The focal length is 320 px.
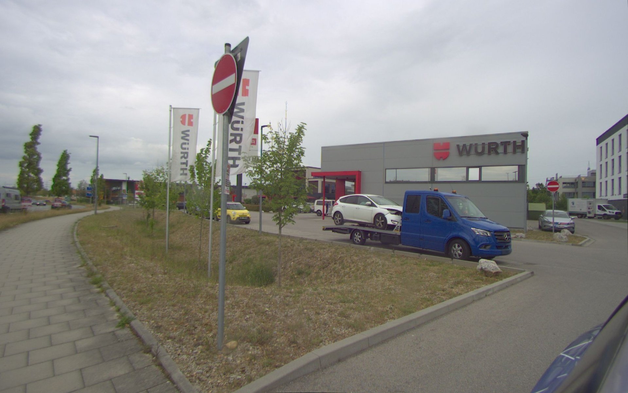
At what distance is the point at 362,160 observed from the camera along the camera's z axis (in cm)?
2876

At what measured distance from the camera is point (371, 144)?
1115 inches

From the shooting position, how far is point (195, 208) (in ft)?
49.7

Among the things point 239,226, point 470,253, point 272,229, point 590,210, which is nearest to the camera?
point 470,253

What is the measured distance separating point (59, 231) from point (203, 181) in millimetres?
6294

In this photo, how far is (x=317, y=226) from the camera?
22982mm

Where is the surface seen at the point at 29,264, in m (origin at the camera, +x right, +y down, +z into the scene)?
(-5.90, 1.45, 6.84)

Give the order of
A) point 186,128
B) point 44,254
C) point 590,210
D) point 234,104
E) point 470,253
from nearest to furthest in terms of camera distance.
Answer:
point 234,104 < point 44,254 < point 470,253 < point 186,128 < point 590,210

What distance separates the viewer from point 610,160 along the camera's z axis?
56.5 m

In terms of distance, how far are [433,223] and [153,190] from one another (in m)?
24.1

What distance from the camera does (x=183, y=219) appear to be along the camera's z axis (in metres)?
31.5

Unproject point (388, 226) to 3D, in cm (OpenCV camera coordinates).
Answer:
(307, 126, 1276)

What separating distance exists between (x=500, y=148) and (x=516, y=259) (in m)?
14.7

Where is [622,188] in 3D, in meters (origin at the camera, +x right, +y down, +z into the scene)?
(47.72, -0.67, 49.54)

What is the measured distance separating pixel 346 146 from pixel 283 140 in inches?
785

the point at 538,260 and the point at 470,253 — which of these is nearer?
the point at 470,253

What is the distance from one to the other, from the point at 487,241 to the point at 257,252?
9.57m

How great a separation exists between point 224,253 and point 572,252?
15.1 meters

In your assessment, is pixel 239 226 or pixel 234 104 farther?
pixel 239 226

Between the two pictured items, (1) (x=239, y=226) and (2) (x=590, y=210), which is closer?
(1) (x=239, y=226)

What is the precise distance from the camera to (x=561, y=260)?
10792 millimetres

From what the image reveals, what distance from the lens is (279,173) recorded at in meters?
9.96

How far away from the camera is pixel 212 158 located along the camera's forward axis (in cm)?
1200
